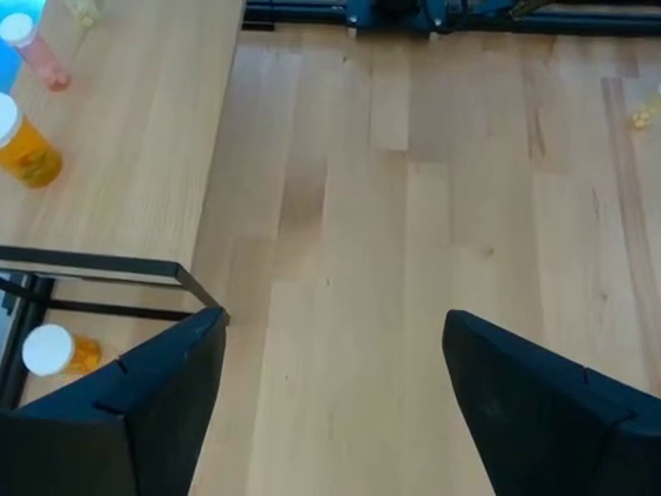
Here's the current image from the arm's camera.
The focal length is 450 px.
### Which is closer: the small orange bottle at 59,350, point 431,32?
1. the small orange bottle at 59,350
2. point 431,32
1

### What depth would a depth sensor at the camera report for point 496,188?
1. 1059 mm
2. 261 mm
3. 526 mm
3

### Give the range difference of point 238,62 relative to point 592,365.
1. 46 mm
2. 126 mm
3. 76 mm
2

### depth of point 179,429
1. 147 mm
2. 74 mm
2

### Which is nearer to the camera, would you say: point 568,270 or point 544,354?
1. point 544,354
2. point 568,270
1

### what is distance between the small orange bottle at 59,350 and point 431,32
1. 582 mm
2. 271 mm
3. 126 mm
1

